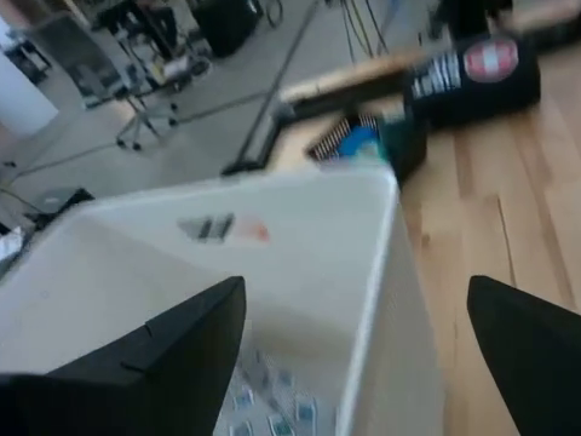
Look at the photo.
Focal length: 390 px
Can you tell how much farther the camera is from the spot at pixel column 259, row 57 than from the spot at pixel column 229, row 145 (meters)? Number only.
1.03

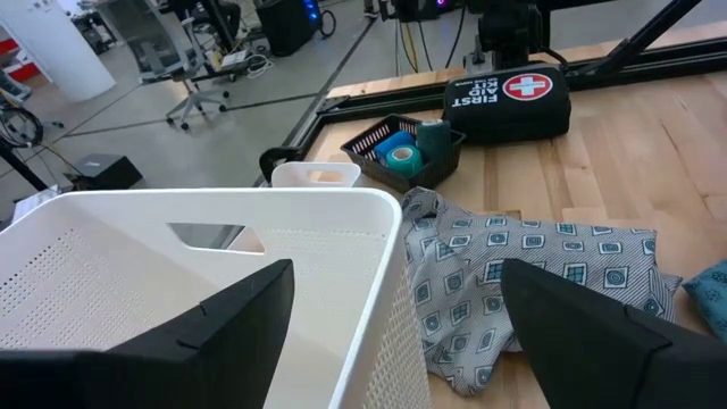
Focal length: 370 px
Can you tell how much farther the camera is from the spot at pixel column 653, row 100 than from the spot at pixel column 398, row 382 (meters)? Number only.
0.35

